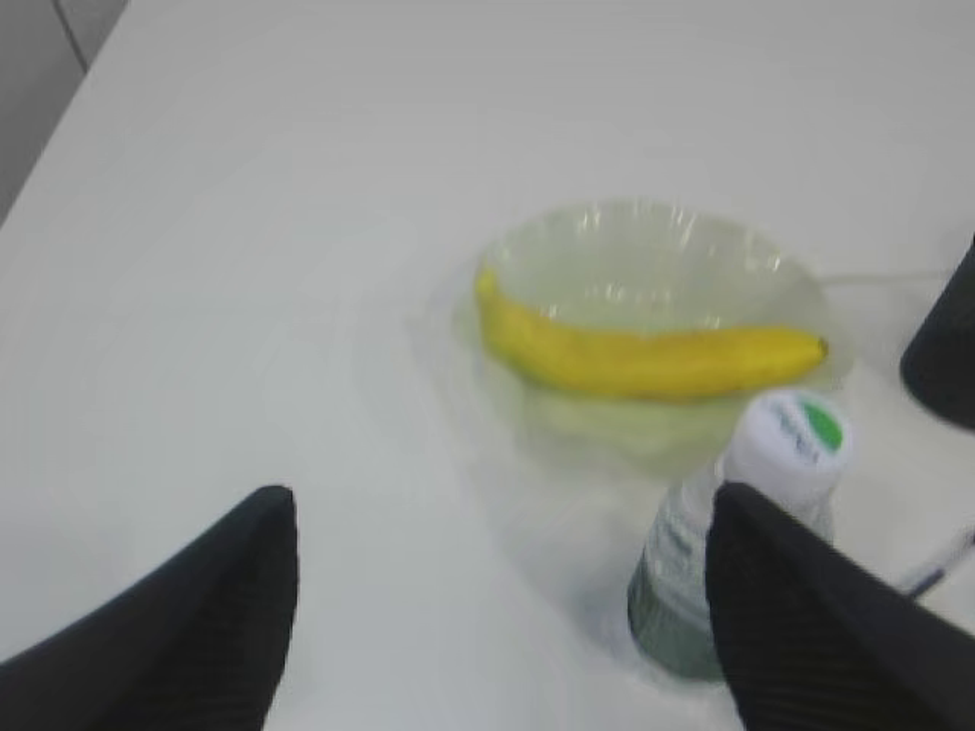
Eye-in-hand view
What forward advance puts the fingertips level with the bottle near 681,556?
11.8 cm
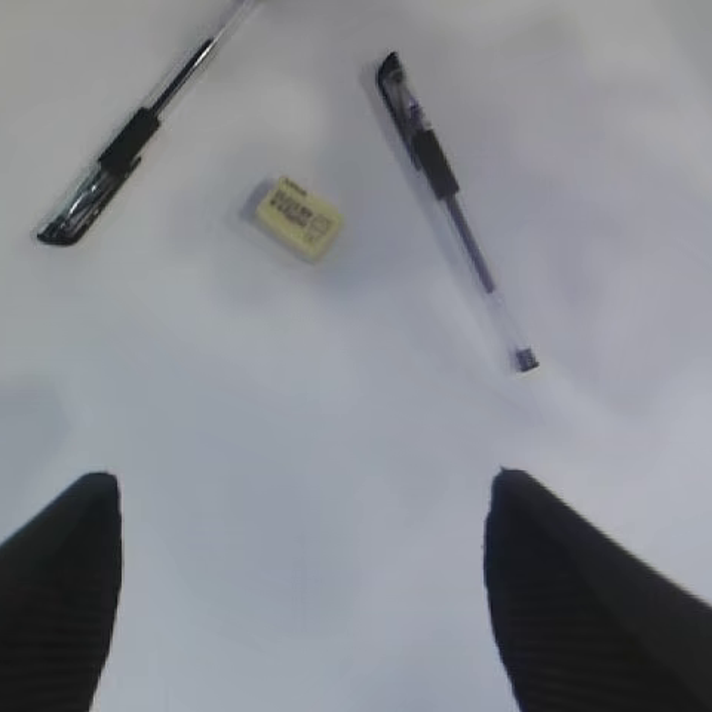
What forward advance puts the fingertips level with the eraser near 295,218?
19.1 cm
